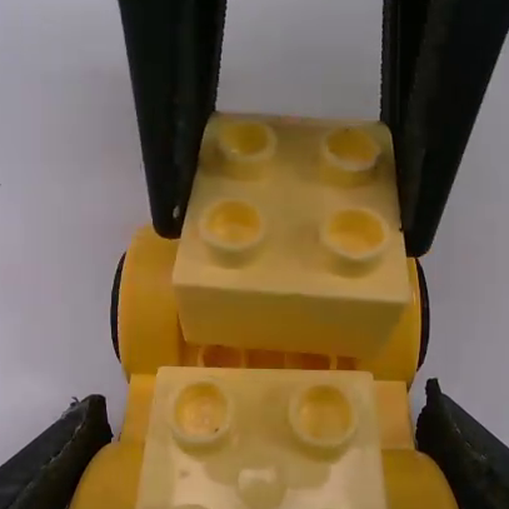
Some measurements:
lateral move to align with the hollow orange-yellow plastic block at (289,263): Right 5 mm.
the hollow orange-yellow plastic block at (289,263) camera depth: 68 mm.
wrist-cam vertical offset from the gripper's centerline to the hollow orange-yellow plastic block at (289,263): Up 41 mm.
